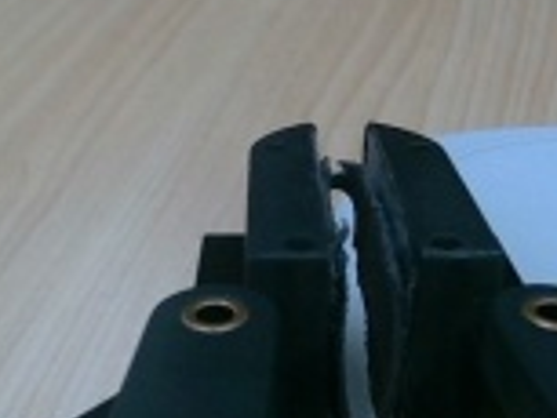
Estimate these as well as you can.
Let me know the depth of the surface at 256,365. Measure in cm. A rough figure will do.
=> Approximately 7 centimeters.
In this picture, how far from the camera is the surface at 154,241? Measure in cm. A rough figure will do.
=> 28 centimeters from the camera.
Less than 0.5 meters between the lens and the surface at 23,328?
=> Yes.
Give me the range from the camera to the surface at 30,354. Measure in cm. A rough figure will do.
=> Looks like 25 centimeters.
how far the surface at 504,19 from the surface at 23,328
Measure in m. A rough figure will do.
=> Close to 0.24 meters.
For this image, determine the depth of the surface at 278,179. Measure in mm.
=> The depth is 99 millimeters.
